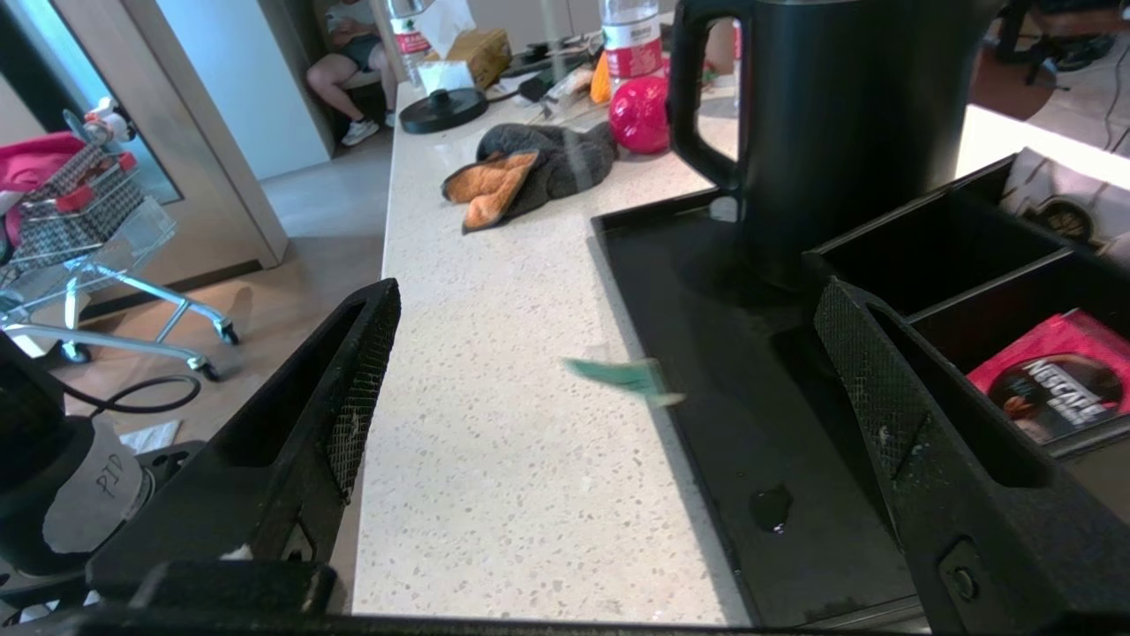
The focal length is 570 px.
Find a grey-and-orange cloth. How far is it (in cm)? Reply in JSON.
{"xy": [539, 164], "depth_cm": 61.5}
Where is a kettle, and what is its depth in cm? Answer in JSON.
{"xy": [857, 64], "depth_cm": 29.3}
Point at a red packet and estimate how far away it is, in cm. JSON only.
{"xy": [1057, 376], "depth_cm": 22.8}
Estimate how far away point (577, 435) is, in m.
0.34
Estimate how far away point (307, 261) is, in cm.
264.5
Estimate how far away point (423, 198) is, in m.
0.69
